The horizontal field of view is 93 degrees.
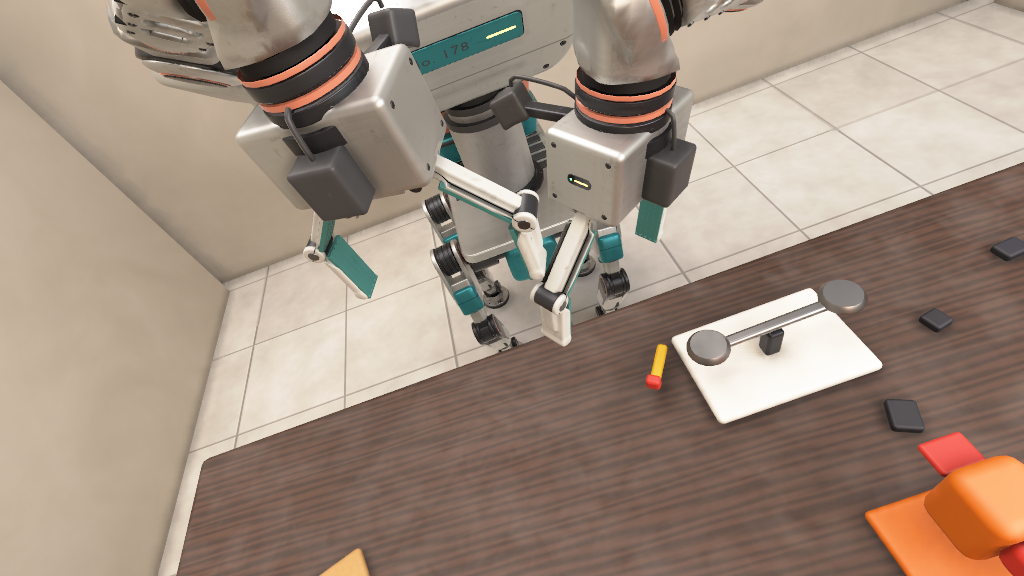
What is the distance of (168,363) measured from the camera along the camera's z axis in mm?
1720

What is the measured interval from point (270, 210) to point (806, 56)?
2426 mm

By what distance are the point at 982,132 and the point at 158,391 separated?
2.90 metres

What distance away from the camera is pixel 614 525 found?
485 millimetres

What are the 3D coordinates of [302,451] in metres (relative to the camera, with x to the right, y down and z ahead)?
(-0.278, 0.217, 0.644)

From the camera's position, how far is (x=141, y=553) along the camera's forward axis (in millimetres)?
1379

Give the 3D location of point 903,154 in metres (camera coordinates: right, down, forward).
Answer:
(1.341, -0.457, 1.663)

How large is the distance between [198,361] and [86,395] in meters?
0.48

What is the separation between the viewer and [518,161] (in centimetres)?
110.6

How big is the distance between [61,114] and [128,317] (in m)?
0.73

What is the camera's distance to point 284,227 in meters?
2.14

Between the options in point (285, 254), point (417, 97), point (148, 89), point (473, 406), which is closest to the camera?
point (417, 97)

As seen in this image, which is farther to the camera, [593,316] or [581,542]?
[593,316]

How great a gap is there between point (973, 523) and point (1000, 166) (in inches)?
70.18

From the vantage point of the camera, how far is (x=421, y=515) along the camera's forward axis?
0.55 m

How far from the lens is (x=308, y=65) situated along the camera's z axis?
0.24 m

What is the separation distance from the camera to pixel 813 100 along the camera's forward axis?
1.97m

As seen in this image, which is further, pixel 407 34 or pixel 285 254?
pixel 285 254

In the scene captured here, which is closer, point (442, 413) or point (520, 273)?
point (442, 413)

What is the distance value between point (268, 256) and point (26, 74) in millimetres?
967

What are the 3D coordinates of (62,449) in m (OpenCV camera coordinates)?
(-1.179, 0.424, 1.274)

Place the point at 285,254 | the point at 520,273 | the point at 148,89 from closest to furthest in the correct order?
the point at 520,273 → the point at 148,89 → the point at 285,254

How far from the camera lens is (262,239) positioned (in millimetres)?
2160
